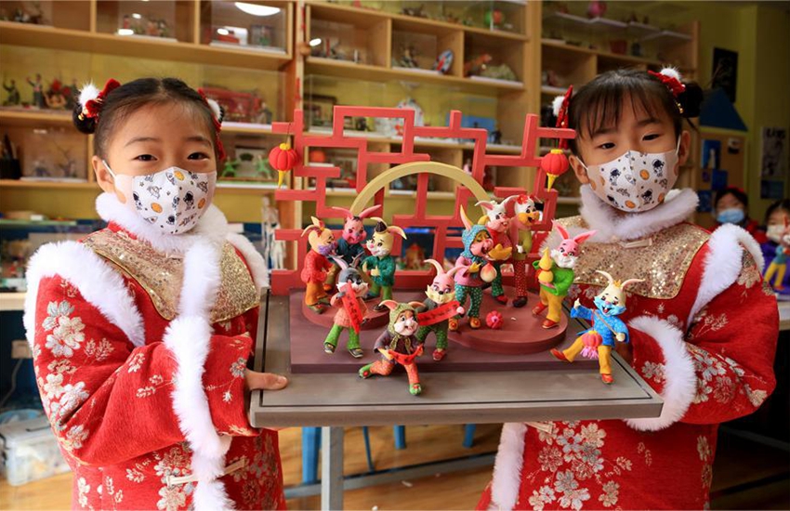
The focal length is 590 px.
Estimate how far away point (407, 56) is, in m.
3.37
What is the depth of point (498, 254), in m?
0.90
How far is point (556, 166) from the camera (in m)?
1.02
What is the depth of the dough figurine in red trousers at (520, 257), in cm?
96.8
